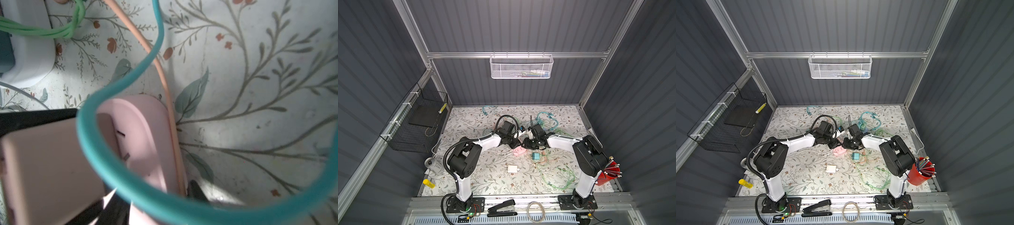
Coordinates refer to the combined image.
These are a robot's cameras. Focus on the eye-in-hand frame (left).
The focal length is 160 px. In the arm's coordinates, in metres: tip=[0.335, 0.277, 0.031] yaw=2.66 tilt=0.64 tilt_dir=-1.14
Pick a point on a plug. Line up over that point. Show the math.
Plug: pixel (51, 175)
Where the gripper would land: (174, 170)
Offset right in the picture ≈ -0.023 m
Offset up in the picture ≈ 0.024 m, after correcting for the viewing angle (in raw pixels, the point is below the landing spot)
Picture right, in the arm's axes = (cos(yaw), sin(yaw)) = (cos(2.66), sin(2.66)) = (-0.886, 0.463)
Picture up, in the arm's axes = (-sin(yaw), cos(yaw)) = (-0.463, -0.886)
Move = offset right × picture right + offset up × picture up = -0.023 × (-0.886, 0.463) + 0.024 × (-0.463, -0.886) = (0.009, -0.032) m
Target = tip + move = (0.335, 0.277) + (0.009, -0.032) = (0.344, 0.245) m
Distance to move = √(0.009² + (-0.032)²) = 0.033 m
Lined up before the move (within 0.02 m)? 0.033 ≥ 0.02, so no
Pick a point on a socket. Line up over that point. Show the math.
Socket: pixel (145, 129)
Where the gripper would land: (174, 170)
Offset right in the picture ≈ -0.006 m
Offset up in the picture ≈ 0.034 m
Picture right, in the arm's axes = (cos(yaw), sin(yaw)) = (cos(2.66), sin(2.66)) = (-0.886, 0.463)
Picture up, in the arm's axes = (-sin(yaw), cos(yaw)) = (-0.463, -0.886)
Move = offset right × picture right + offset up × picture up = -0.006 × (-0.886, 0.463) + 0.034 × (-0.463, -0.886) = (-0.010, -0.033) m
Target = tip + move = (0.335, 0.277) + (-0.010, -0.033) = (0.325, 0.244) m
Distance to move = √((-0.010)² + (-0.033)²) = 0.034 m
Lined up before the move (within 0.02 m)? 0.034 ≥ 0.02, so no
